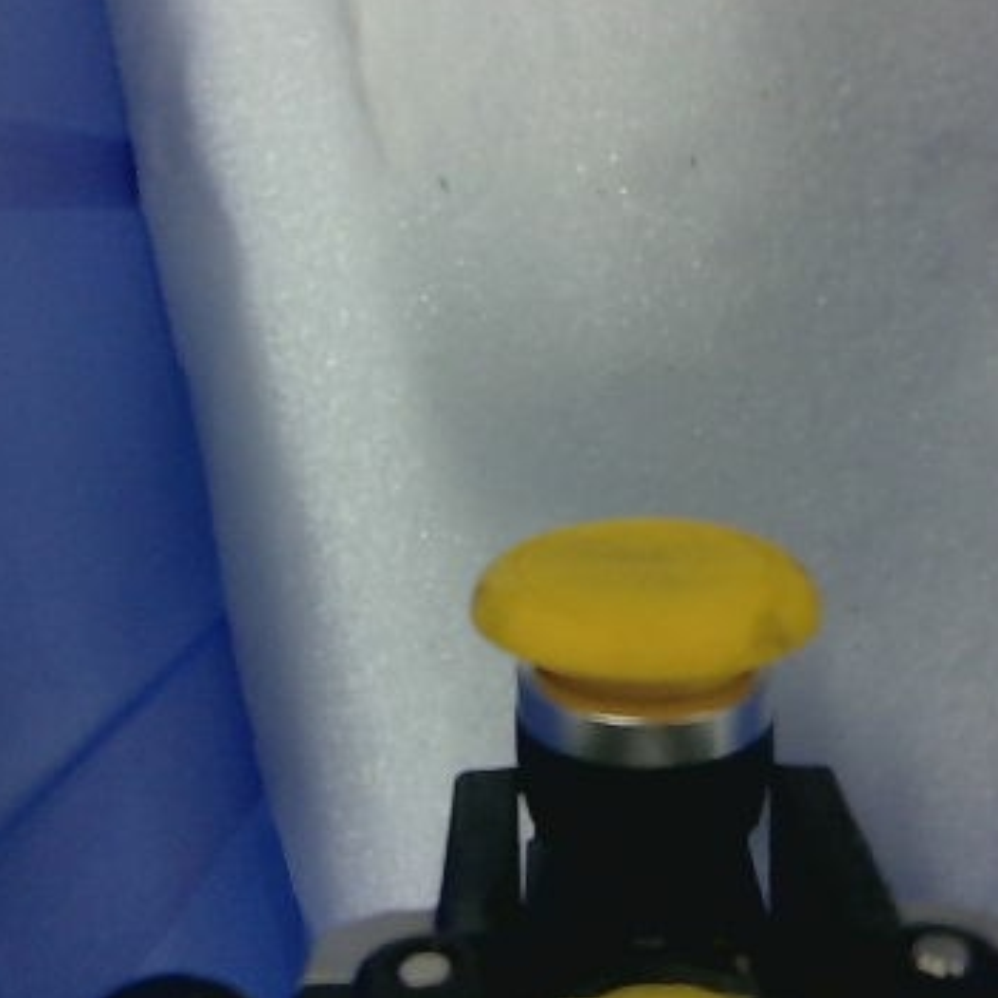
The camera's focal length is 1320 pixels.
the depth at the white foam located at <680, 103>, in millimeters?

It's roughly 207 mm from the lens.

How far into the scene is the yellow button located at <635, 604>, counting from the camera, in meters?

I'd say 0.144 m.

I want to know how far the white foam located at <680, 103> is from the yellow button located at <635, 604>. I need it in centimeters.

It comes to 9.4 cm.

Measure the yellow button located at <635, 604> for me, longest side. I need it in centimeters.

About 3.8 cm, I think.

